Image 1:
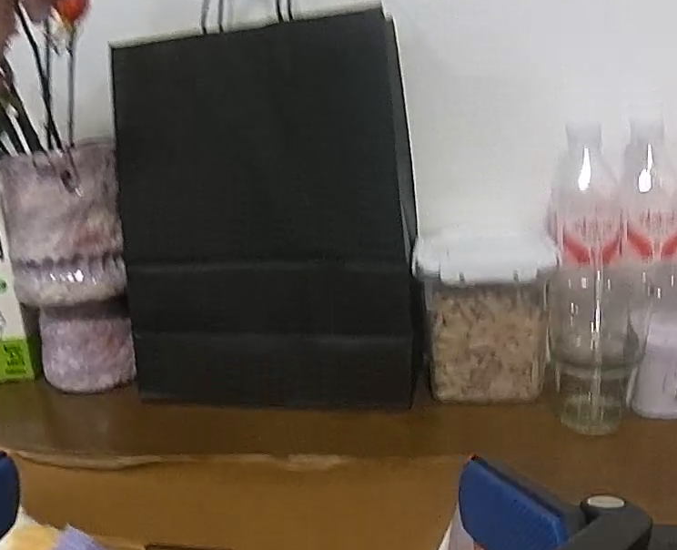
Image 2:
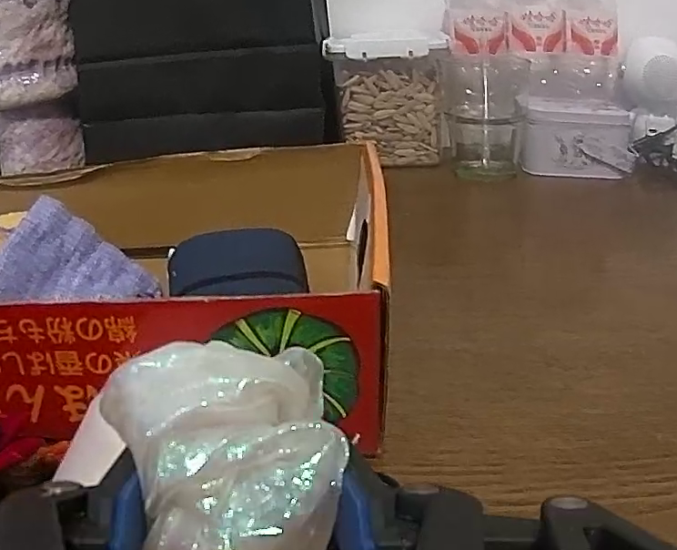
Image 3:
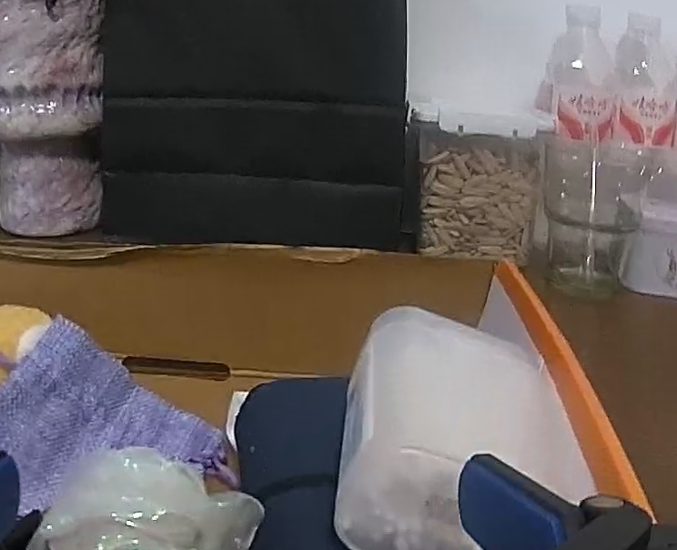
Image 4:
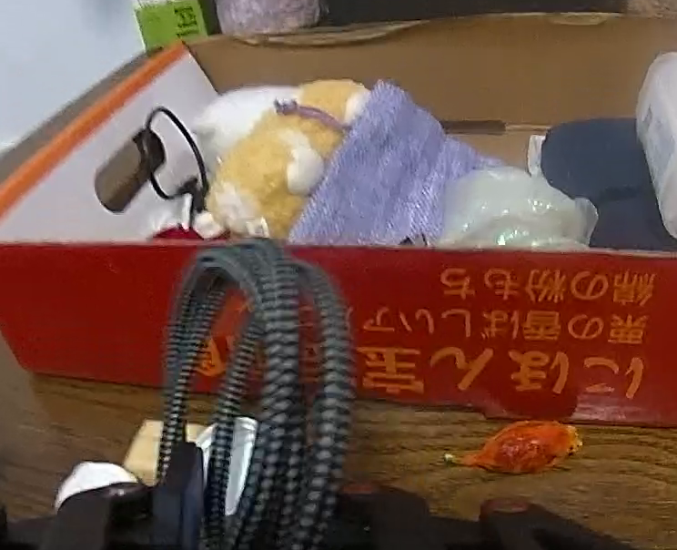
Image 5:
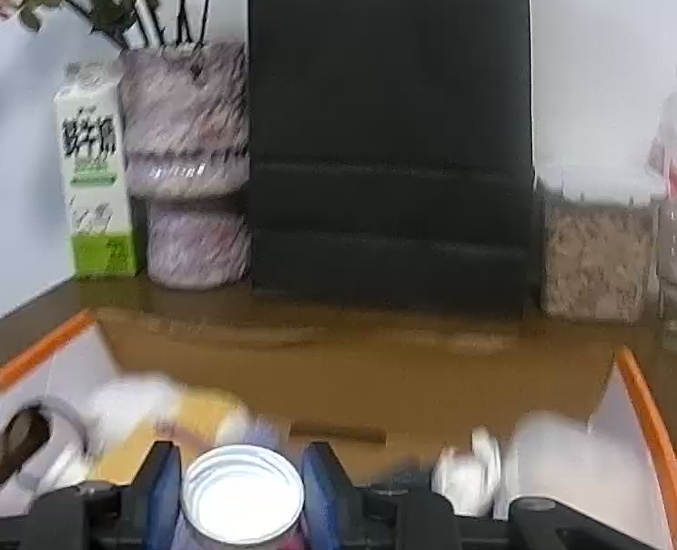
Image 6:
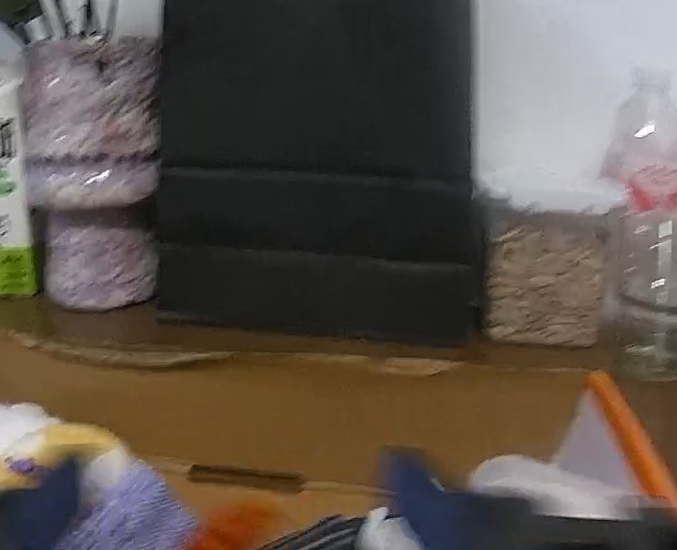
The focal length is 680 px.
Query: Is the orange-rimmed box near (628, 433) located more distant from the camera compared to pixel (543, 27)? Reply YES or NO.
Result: NO
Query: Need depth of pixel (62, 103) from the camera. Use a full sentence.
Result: In camera coordinates, pixel (62, 103) has a depth of 51.1cm.
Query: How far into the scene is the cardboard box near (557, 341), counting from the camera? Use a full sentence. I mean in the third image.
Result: The cardboard box near (557, 341) sits 23.1cm from the camera.
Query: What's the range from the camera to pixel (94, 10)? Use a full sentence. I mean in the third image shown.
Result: The depth of pixel (94, 10) is 53.9cm.
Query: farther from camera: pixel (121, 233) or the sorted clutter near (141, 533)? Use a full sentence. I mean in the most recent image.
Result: Checking pixel (121, 233) against the sorted clutter near (141, 533), the farther from the camera turns out to be pixel (121, 233).
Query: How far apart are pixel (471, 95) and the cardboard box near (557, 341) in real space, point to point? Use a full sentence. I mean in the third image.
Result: Measured in 3D, the distance from pixel (471, 95) to the cardboard box near (557, 341) is 41.9cm.
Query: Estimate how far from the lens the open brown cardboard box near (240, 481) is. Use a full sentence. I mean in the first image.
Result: The open brown cardboard box near (240, 481) has a depth from the camera of 35.3cm.
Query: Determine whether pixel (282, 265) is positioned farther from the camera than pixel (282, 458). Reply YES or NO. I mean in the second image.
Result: YES
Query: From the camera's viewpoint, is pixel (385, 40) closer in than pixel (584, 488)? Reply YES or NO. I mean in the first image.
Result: NO
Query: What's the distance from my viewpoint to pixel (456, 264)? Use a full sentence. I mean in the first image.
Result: Measured from the camera, pixel (456, 264) is 52.5cm away.
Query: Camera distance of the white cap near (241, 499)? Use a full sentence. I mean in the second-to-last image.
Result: The estimated depth of the white cap near (241, 499) from the camera is 12.0cm.
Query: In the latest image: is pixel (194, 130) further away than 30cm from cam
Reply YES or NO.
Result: YES
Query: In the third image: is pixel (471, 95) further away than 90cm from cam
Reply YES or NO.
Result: NO
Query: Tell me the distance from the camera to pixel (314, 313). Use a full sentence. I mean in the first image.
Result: The depth of pixel (314, 313) is 55.3cm.
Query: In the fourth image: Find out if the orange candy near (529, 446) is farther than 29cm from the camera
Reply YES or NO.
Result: NO
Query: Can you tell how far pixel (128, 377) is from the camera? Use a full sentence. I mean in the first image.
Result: Relative to the camera, pixel (128, 377) sits at a depth of 64.6cm.
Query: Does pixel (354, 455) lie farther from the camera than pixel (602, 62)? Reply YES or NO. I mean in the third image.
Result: NO
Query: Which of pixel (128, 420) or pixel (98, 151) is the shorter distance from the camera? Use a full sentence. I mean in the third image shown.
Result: Of pixel (128, 420) and pixel (98, 151), the shallower in depth is pixel (128, 420).
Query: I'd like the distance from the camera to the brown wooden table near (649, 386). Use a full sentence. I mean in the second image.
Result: The distance from the camera to the brown wooden table near (649, 386) comes out to 28.7cm.
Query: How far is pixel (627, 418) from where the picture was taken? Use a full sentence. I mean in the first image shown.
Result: The estimated depth of pixel (627, 418) from the camera is 50.0cm.
